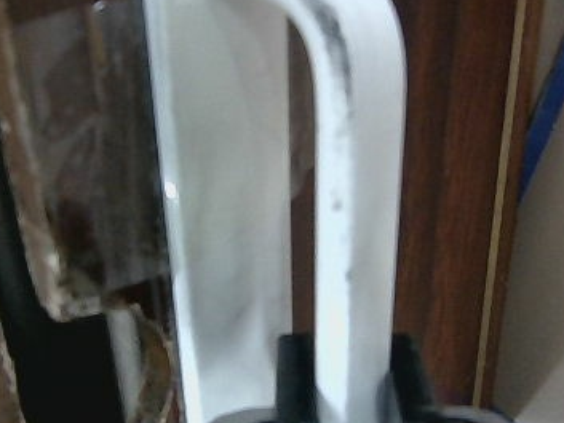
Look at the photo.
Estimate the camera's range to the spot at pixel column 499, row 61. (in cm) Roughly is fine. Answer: about 23 centimetres
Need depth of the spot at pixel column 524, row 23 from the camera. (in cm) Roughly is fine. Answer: about 24 centimetres
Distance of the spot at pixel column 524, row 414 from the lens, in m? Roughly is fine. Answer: about 0.31 metres
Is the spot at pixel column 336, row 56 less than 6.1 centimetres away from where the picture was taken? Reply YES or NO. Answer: NO
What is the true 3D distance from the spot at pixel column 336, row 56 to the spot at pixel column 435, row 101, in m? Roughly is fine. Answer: about 0.12 metres
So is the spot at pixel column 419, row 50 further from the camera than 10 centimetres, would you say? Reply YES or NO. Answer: YES
